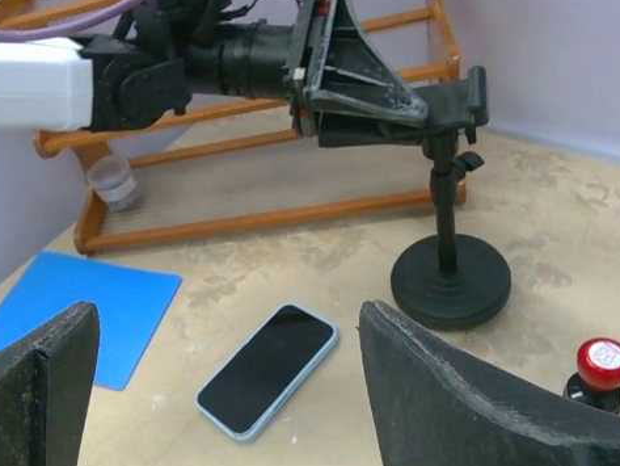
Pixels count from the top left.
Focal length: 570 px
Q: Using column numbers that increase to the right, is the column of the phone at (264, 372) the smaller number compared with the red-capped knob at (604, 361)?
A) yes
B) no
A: A)
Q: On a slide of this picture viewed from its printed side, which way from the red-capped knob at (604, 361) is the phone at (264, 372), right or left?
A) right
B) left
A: B)
